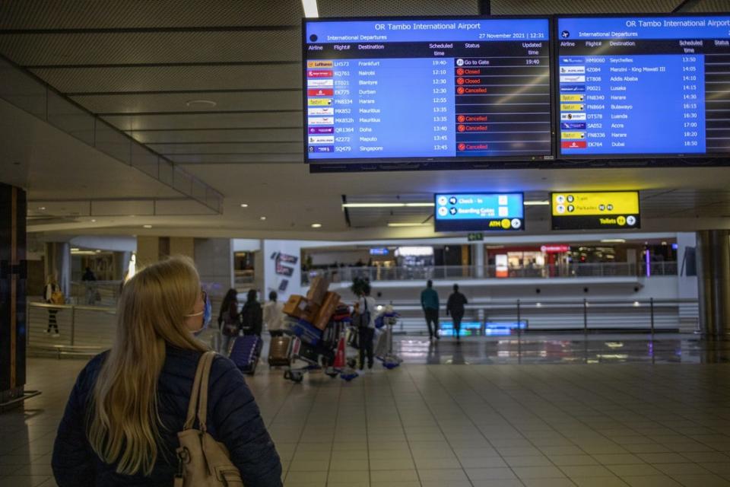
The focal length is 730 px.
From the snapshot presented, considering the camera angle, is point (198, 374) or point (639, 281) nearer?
point (198, 374)

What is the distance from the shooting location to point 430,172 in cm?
1031

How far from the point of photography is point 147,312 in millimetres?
2139

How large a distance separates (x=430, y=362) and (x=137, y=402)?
12.5m

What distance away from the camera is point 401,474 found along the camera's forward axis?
6.18 meters

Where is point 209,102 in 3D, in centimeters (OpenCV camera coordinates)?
(-151, -137, 710)

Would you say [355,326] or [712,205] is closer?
[355,326]

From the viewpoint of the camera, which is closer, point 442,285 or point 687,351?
point 687,351

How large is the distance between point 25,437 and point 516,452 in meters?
5.11

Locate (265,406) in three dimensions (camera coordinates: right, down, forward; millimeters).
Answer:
(-1291, 2121, 9516)

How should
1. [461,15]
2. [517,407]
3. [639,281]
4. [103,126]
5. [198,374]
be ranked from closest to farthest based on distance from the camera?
[198,374]
[461,15]
[103,126]
[517,407]
[639,281]

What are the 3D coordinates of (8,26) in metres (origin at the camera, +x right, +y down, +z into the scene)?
(-2.43, -1.48, 5.00)

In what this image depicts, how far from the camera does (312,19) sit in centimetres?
481

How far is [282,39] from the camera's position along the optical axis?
546cm

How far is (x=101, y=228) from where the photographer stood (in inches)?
795

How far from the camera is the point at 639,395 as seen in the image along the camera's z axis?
9.95m

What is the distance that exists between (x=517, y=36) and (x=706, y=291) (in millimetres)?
18882

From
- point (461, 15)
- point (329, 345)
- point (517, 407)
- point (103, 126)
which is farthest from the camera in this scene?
point (329, 345)

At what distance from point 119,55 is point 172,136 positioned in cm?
295

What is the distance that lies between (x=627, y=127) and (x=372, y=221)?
14678mm

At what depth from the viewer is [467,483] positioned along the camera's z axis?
231 inches

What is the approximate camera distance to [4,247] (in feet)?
31.1

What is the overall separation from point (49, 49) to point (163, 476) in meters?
4.32
